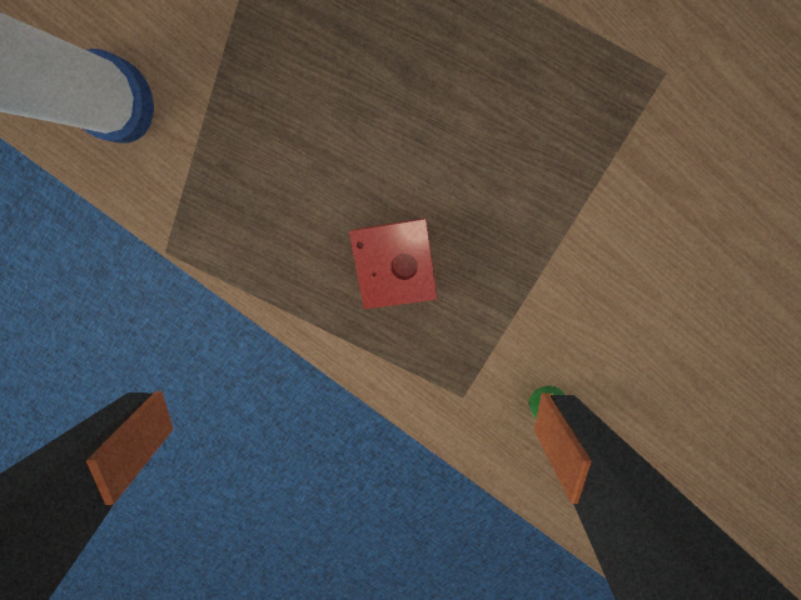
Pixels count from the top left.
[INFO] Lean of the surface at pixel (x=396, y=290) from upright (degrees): 90
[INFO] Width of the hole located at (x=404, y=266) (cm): 3
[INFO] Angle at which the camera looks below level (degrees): 74
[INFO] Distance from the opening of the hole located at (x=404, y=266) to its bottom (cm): 2
